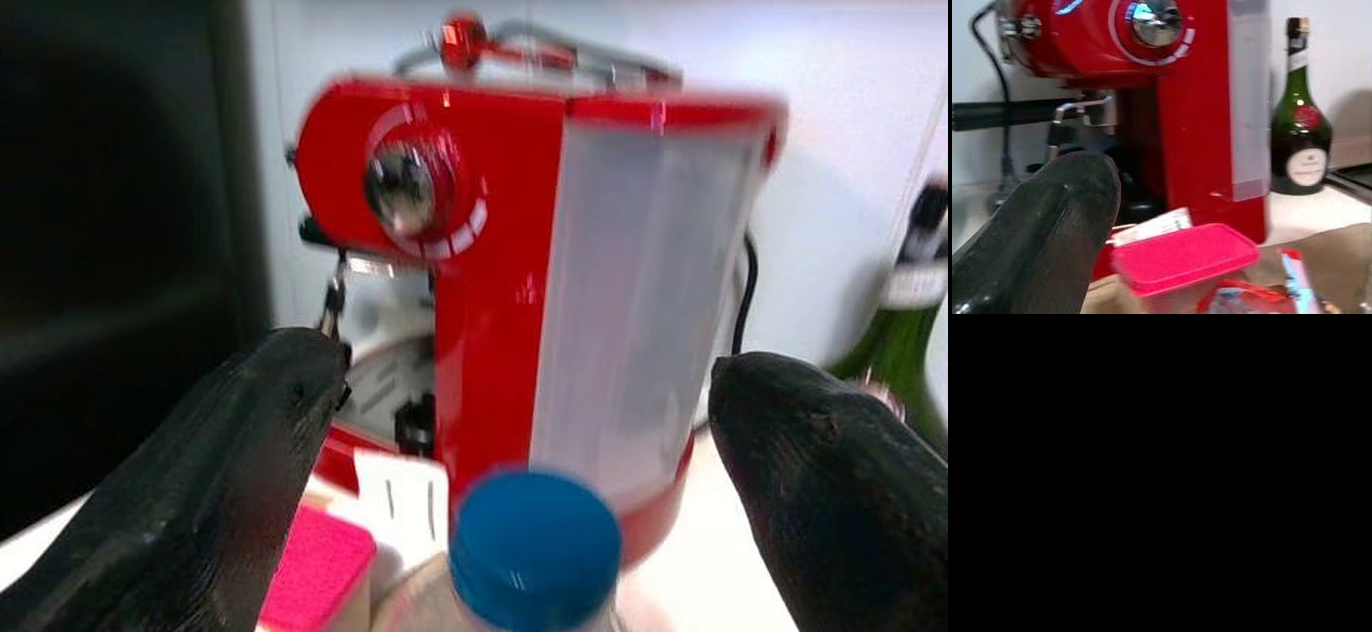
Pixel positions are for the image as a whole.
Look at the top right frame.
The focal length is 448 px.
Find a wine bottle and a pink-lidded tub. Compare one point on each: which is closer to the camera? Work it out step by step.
Wine bottle: at (1302, 132), depth ≈ 57.8 cm
Pink-lidded tub: at (1186, 261), depth ≈ 28.4 cm
Depths: 28.4 < 57.8
Answer: pink-lidded tub
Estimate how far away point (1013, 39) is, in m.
0.39
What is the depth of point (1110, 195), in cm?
9.2
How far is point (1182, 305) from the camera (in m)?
0.27
